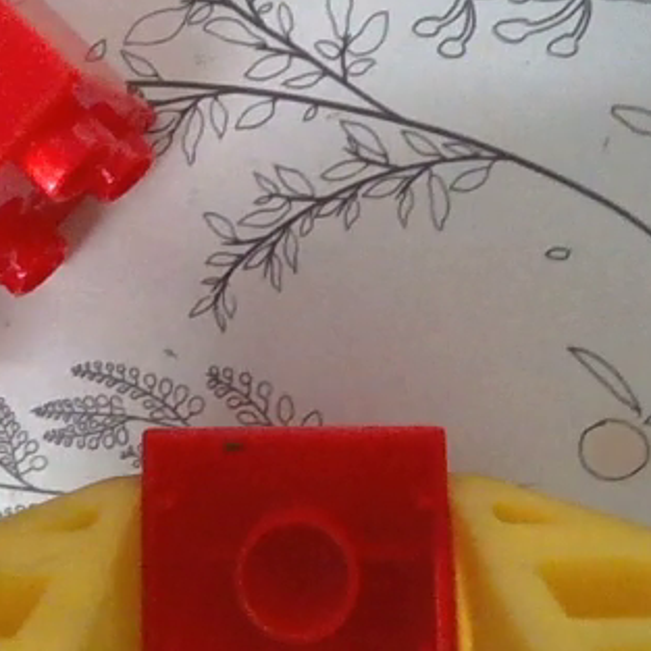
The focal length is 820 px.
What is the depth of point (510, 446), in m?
0.103
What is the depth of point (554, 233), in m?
0.103
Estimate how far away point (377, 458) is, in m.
0.081
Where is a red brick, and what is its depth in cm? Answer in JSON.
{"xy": [292, 545], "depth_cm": 8.0}
